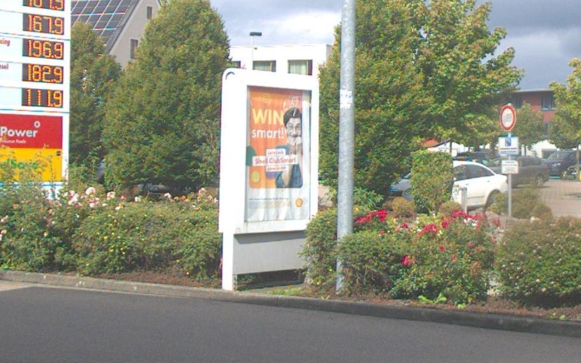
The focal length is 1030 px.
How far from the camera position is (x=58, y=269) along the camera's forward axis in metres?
15.0

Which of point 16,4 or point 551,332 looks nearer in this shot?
point 551,332

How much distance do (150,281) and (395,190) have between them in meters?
15.7

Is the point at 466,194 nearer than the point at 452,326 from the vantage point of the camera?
No

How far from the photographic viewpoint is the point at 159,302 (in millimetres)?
12010

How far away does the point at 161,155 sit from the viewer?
32711 millimetres

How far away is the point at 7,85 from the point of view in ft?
58.7

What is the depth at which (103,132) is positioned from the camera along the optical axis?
127 feet

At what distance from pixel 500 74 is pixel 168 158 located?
10.6 meters

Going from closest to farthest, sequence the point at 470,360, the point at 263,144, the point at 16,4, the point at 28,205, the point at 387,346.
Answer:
the point at 470,360 → the point at 387,346 → the point at 263,144 → the point at 28,205 → the point at 16,4

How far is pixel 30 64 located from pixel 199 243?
5960 mm

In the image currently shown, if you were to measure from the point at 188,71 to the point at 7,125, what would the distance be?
50.0 feet

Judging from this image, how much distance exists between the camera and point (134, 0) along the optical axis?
267ft

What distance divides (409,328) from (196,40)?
956 inches

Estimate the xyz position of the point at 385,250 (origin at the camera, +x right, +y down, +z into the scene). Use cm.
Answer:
(106, 74, 1149)

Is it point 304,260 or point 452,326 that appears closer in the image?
point 452,326

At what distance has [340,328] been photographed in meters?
9.90

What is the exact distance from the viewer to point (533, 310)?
33.2 feet

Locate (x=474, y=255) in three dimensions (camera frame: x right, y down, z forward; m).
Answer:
(1.95, 0.75, 10.76)

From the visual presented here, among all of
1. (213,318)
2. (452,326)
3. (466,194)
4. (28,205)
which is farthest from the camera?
(466,194)

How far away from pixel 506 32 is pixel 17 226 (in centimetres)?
1930

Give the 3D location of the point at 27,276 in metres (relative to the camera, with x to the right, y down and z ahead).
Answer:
(-3.50, 1.21, 14.37)

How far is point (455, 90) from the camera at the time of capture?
30373mm
